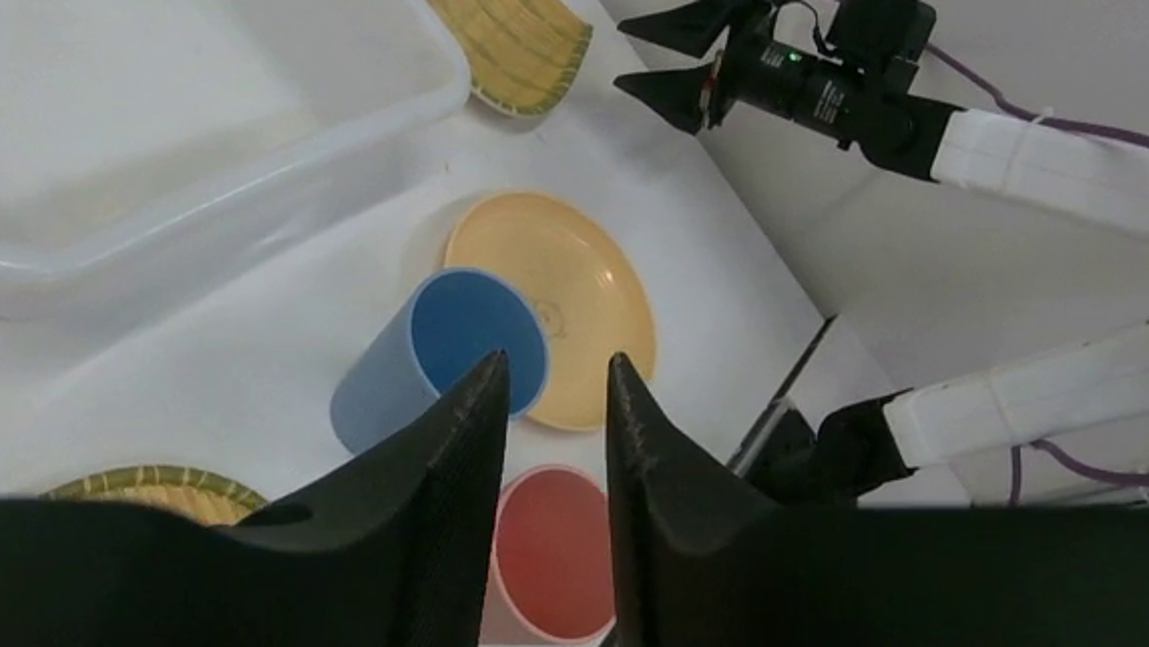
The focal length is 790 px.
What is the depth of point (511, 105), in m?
0.675
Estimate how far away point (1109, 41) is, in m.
0.679
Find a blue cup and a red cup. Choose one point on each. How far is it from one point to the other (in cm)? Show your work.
Blue cup: at (461, 316), depth ~ 45.6 cm
Red cup: at (551, 597), depth ~ 43.7 cm
Gap in the image plane ~ 16.4 cm
Depth gap = 45.6 - 43.7 = 1.9 cm
Total distance = sqrt(gap in the image plane**2 + depth gap**2) = sqrt(16.4**2 + 1.9**2) = 16.5 cm
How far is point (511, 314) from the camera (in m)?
0.451
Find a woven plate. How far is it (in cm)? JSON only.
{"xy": [525, 45], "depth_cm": 74.7}
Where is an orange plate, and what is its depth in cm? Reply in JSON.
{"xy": [529, 238], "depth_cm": 64.8}
